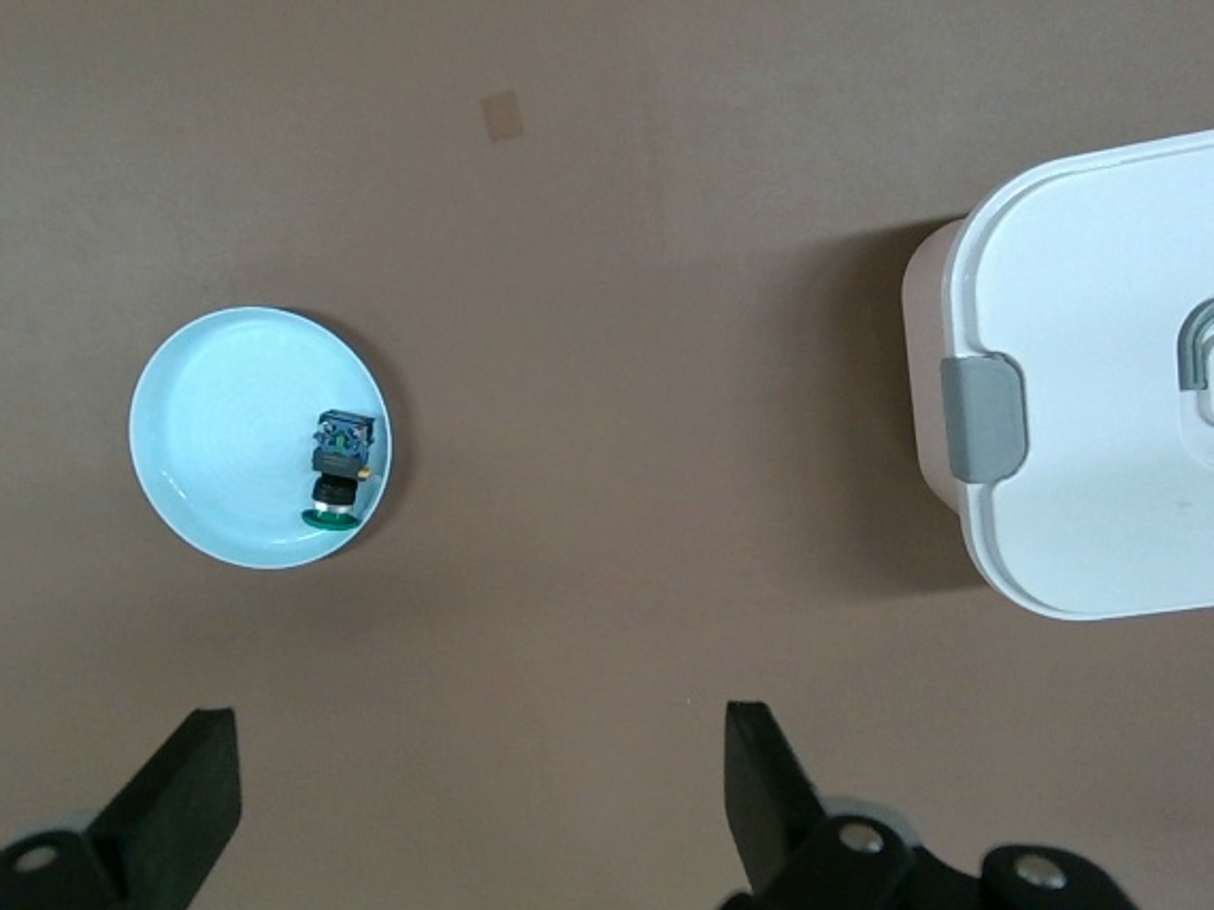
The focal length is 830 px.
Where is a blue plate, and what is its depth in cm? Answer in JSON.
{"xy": [211, 442], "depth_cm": 58.7}
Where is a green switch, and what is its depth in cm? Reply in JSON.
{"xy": [341, 467], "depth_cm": 55.8}
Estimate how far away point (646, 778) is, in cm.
61.5
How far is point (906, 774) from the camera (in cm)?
60.4
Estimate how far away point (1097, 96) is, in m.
0.525
